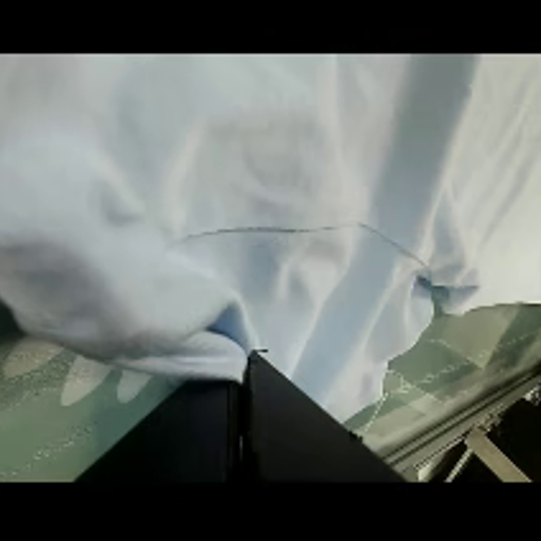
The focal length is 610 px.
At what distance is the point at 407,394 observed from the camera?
39.2 cm

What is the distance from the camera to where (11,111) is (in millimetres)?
107

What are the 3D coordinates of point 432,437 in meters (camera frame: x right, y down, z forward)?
(0.128, 0.132, 0.487)

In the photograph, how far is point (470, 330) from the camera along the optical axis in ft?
1.355

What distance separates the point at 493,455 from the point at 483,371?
8.8 cm

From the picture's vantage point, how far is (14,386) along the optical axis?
0.474 feet

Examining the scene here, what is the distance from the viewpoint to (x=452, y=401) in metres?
0.494

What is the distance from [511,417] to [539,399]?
161 millimetres

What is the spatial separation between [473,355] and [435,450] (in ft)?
0.279

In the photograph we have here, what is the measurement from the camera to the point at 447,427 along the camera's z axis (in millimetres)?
508

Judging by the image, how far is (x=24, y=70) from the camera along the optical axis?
10.5 cm

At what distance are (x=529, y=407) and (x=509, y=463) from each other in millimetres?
106

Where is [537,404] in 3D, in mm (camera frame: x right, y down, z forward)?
(320, 161, 746)

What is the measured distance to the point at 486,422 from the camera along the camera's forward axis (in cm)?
57.3

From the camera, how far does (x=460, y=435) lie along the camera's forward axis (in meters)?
0.528

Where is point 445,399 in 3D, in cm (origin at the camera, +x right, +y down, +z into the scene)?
(13.4, 9.9, 47.2)
